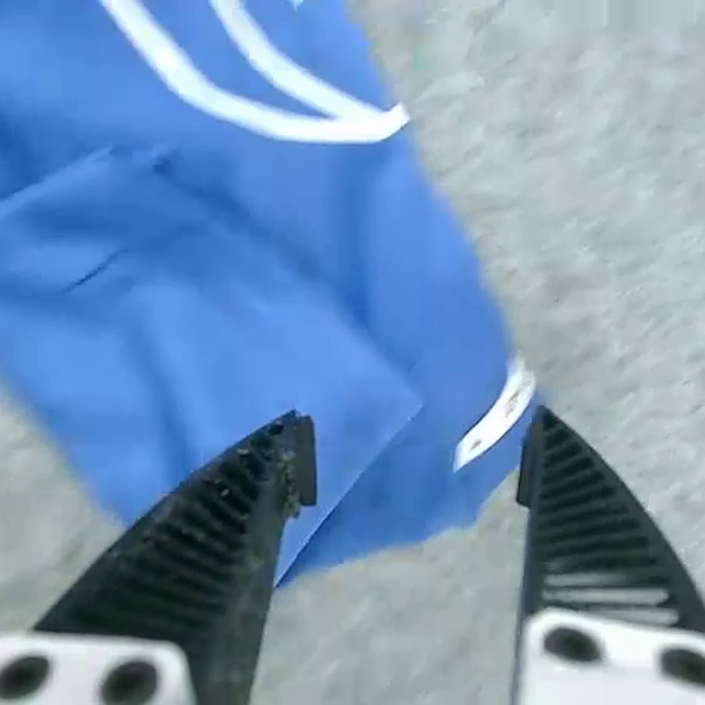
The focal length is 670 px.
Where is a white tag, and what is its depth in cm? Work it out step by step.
Position in the image: (497, 417)
Edges: (469, 462), (528, 370)
Apparent span = √((528 − 469)² + (462 − 370)²) = 109 px
Physical span ≈ 3.7 cm
Depth = focal length × physical span / apparent span = 670 × 3.7 / 109 = 22.7 cm
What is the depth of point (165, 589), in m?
0.088
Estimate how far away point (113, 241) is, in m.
0.172
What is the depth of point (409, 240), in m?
0.196
